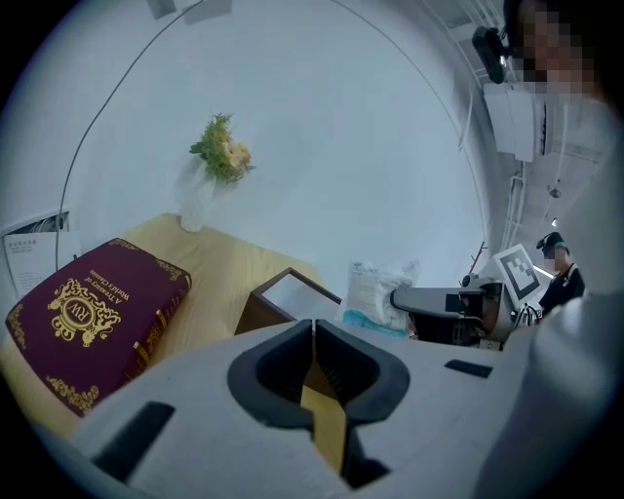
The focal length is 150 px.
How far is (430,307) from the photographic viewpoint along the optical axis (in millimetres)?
128

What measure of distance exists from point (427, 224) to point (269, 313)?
112.2 centimetres

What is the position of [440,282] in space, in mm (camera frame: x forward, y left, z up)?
(1299, -1406, -367)

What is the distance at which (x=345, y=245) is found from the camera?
67.1cm

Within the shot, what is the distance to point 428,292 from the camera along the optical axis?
0.14 meters

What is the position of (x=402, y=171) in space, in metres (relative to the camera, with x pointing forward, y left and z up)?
(0.636, -0.462, 0.401)

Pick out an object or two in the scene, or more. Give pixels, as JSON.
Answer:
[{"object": "box", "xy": [282, 297]}]

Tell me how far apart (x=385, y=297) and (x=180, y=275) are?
11.38 inches

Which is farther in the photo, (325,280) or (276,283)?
(325,280)

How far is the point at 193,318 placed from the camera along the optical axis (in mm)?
175

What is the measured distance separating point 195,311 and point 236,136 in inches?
19.79

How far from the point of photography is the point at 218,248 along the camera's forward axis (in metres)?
0.38

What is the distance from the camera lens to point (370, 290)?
0.556 feet

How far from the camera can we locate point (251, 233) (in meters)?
0.51

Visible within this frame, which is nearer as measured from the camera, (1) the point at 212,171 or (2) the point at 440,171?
(1) the point at 212,171

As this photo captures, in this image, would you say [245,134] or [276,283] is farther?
[245,134]

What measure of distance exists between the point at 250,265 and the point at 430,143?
1.16m

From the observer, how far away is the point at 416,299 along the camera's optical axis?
0.467 ft
